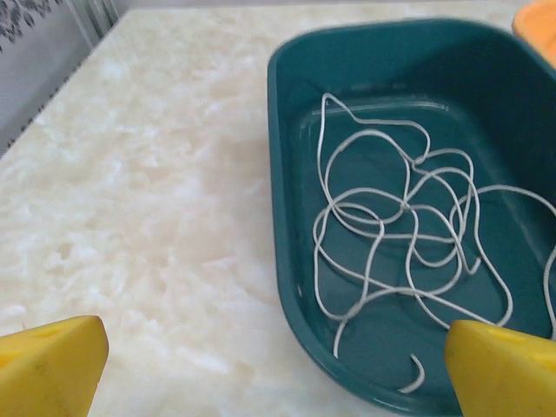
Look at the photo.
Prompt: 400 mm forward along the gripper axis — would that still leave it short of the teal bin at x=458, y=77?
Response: No.

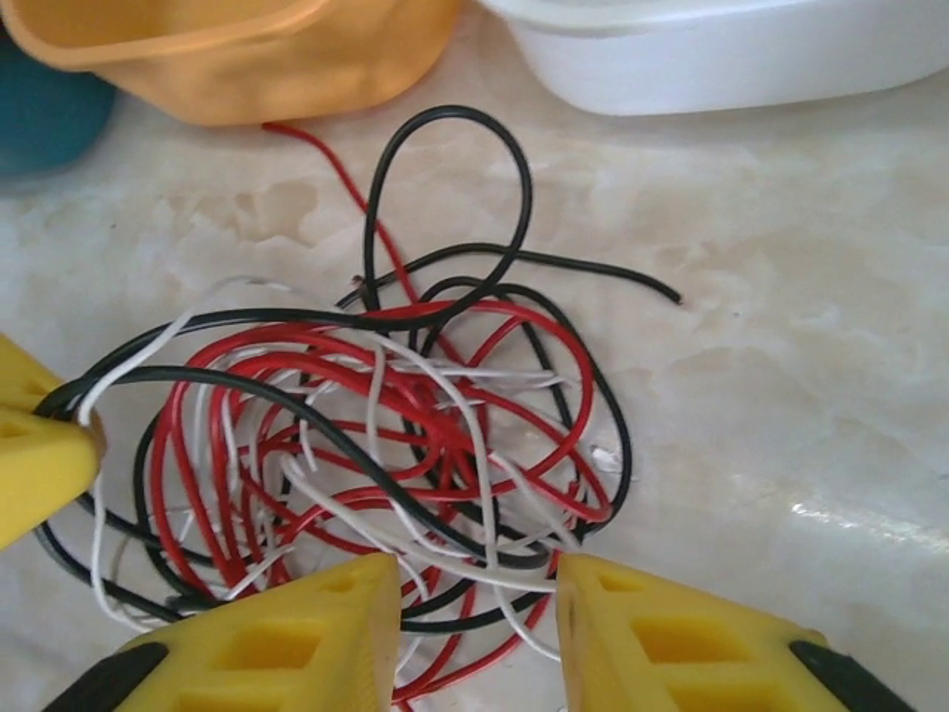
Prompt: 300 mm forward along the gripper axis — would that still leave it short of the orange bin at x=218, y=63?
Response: No.

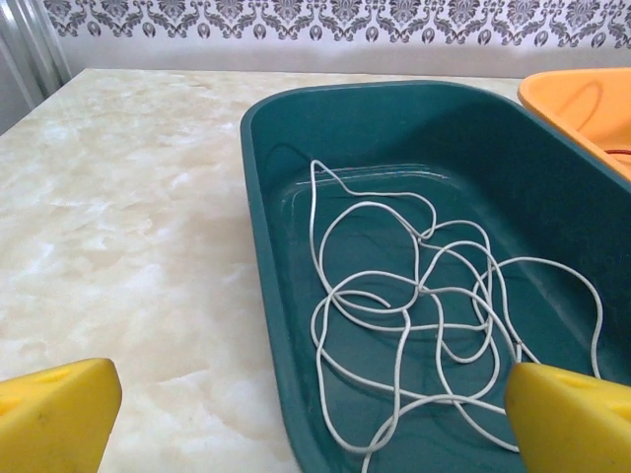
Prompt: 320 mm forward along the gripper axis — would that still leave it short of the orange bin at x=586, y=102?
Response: No.

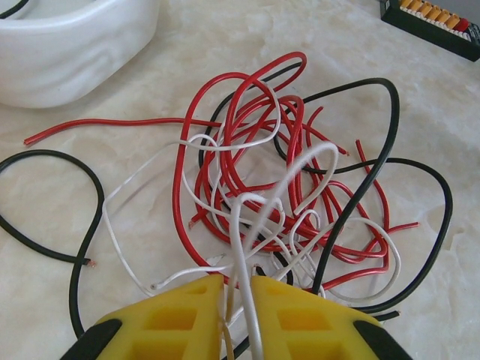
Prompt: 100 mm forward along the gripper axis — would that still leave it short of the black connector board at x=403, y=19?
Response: Yes.

